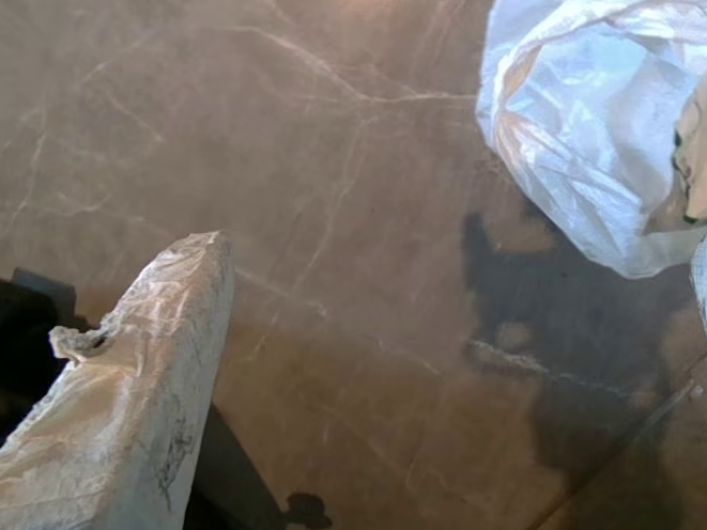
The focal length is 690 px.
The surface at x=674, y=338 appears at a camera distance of 583 millimeters.
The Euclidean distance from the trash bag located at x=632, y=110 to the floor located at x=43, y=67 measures 475 millimeters.
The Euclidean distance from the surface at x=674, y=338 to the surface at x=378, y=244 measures 274 millimeters.
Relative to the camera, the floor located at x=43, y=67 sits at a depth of 580 millimeters.
